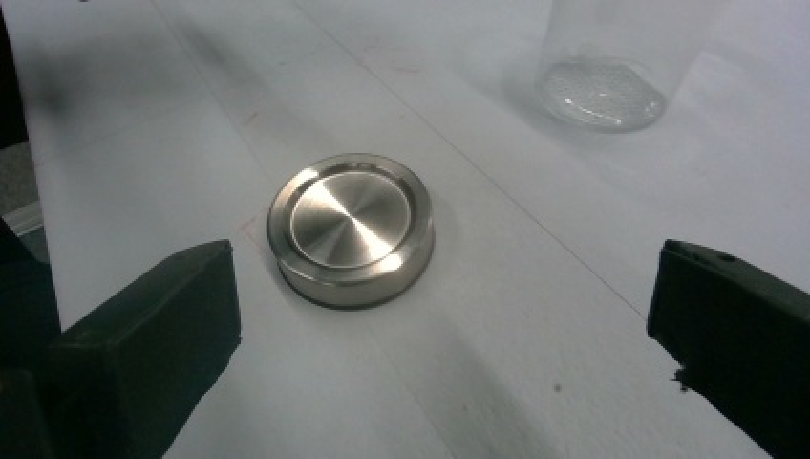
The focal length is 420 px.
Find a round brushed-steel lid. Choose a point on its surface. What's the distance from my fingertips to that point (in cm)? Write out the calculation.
Where the fingertips would meet: at (436, 261), depth ≈ 11.2 cm
Round brushed-steel lid: at (350, 220), depth ≈ 17.8 cm
Ahead = object depth - fingertip depth = 17.8 - 11.2 = 6.6 cm
Right of the fingertips ≈ -3.2 cm
Down from the fingertips ≈ -1.2 cm
Distance = √(ahead² + right² + down²) = √(6.6² + (-3.2)² + (-1.2)²) = 7.4 cm
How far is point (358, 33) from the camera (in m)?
0.296
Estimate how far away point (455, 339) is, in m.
0.164
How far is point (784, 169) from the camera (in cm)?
20.4
